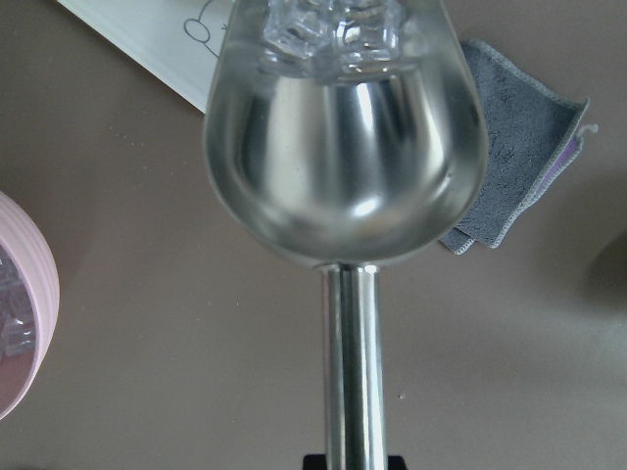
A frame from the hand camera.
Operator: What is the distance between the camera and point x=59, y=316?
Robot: 15.2 inches.
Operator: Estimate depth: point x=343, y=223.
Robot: 5.2 inches.
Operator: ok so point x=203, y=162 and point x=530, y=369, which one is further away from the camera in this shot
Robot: Point x=530, y=369.
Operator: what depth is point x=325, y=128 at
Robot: 5.4 inches.
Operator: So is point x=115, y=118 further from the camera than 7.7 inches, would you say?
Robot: Yes.
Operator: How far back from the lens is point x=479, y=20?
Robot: 13.0 inches.
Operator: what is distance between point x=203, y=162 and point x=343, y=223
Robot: 9.6 inches.
